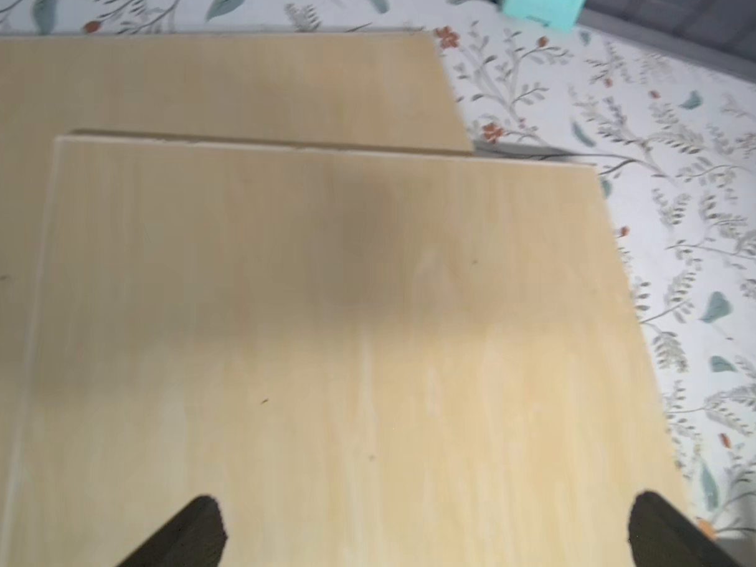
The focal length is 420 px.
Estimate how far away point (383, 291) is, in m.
0.22
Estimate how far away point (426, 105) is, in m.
0.26
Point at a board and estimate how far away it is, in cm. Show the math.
Position in the image: (342, 341)
Endpoints: (29, 392), (664, 424)
Size in pixels = √((664 − 29)² + (424 − 392)²) = 636 px
Actual size ≈ 30.1 cm
Distance from the camera = focal length × actual size / size in pixels = 420 × 30.1 / 636 = 19.9 cm
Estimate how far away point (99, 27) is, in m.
0.25
